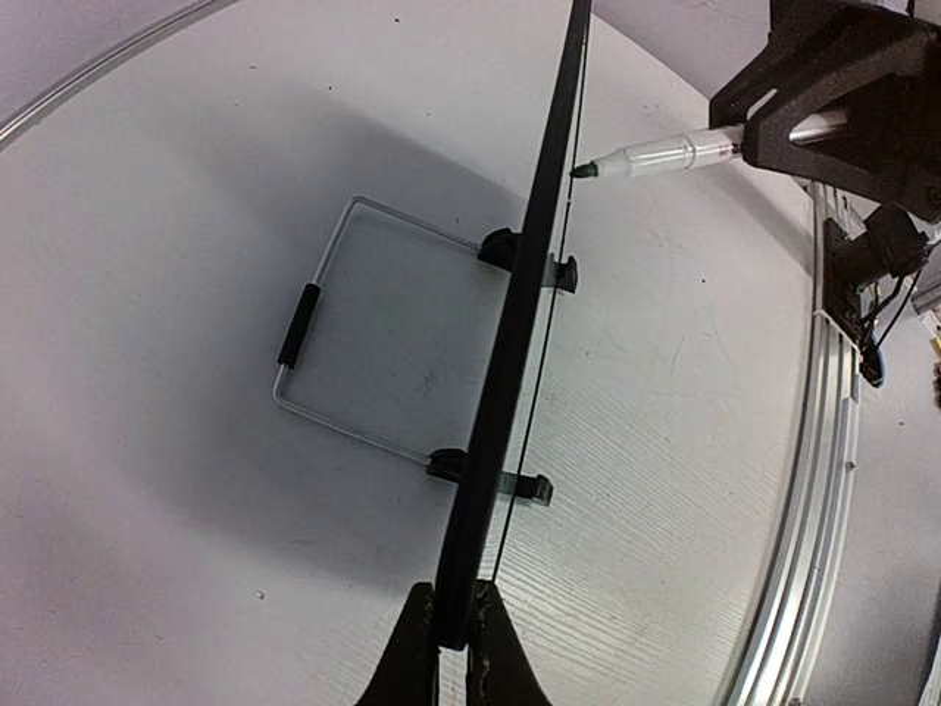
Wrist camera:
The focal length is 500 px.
Is the marker near (662, 153) right of the gripper or left of it? Answer: Going by the photo, right.
To have my jaws aim straight at the marker near (662, 153), which way in my camera view: up or down? Answer: Up, in the image.
How far forward until the jaws are level with the marker near (662, 153)? Answer: Something like 6 cm.
